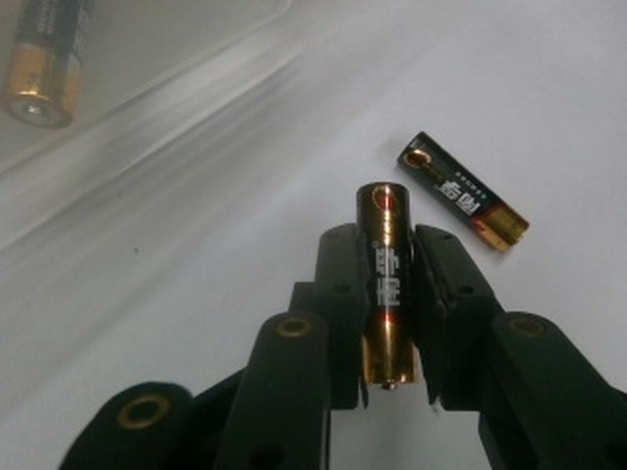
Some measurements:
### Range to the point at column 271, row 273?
The depth is 13.1 cm.

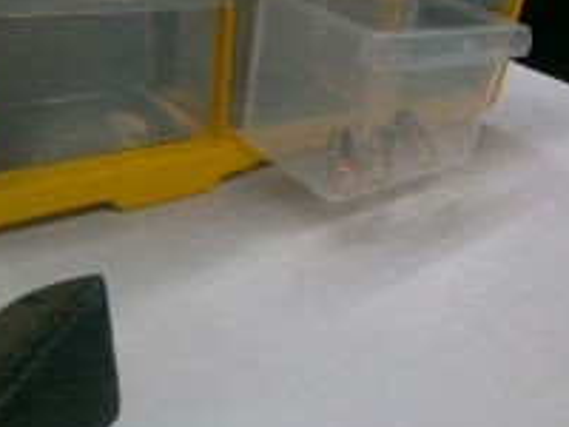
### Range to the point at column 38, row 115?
The depth is 26.8 cm.

